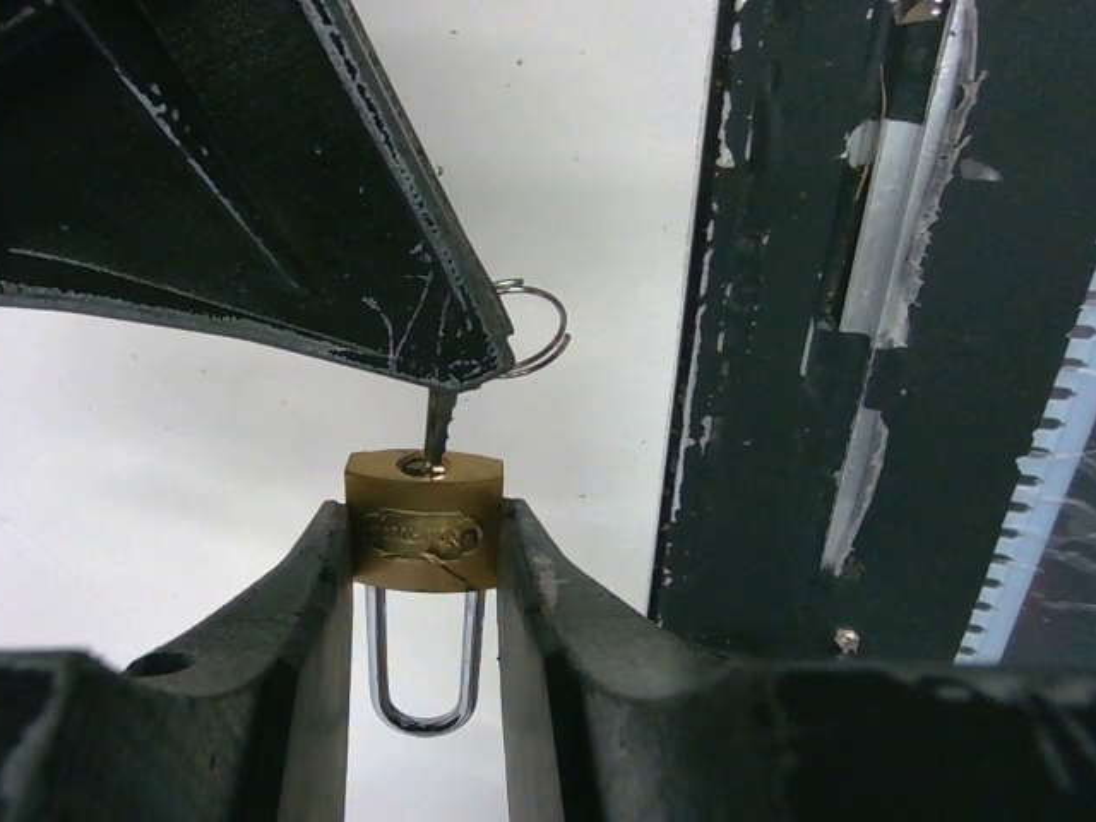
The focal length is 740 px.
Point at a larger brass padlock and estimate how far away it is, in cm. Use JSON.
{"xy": [425, 509], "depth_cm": 13.6}
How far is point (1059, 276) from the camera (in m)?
0.23
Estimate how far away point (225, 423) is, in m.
0.40
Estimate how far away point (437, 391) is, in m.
0.12
